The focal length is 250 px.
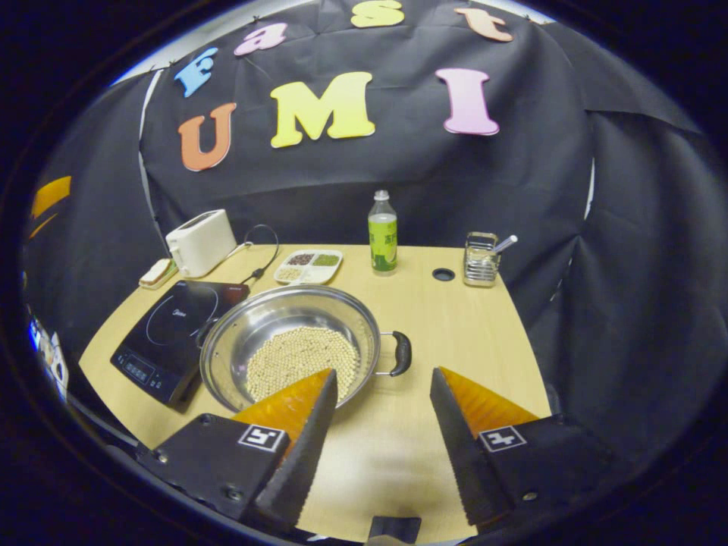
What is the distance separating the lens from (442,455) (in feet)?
0.67

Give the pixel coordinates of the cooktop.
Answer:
(172, 334)

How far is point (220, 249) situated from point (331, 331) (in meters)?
0.55

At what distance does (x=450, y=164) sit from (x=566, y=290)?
0.68 metres

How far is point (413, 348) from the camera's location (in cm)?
37.6

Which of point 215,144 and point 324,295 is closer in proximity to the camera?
point 324,295

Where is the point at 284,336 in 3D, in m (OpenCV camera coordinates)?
(-0.145, 0.129, 0.412)

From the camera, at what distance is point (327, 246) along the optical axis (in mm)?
753

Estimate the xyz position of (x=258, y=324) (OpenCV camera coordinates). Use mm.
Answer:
(-193, 104, 402)

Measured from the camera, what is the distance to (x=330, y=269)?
59.6 cm

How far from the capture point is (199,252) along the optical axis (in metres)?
0.60

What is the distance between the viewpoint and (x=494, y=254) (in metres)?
0.46

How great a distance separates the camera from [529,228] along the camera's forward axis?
0.69 meters

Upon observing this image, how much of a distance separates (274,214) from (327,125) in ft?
1.31

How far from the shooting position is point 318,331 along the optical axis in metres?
0.42

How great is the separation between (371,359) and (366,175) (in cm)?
64.3

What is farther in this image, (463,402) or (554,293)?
(554,293)

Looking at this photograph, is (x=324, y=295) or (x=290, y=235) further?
(x=290, y=235)
